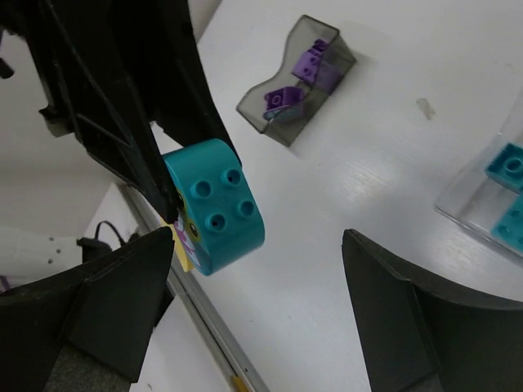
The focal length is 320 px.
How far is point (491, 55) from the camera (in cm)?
33.1
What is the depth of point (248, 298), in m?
0.449
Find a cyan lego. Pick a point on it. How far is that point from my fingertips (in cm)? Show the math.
Where the fingertips would meet: at (256, 234), depth: about 14.9 cm
Cyan lego: at (221, 216), depth: about 14.5 cm
Ahead = object depth - fingertip depth = 14.5 - 14.9 = -0.4 cm
Right of the fingertips: about -1.6 cm
Down from the fingertips: about -0.9 cm
Total distance = sqrt(ahead^2 + right^2 + down^2) = sqrt((-0.4)^2 + (-1.6)^2 + (-0.9)^2) = 1.9 cm
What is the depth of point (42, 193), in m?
0.708
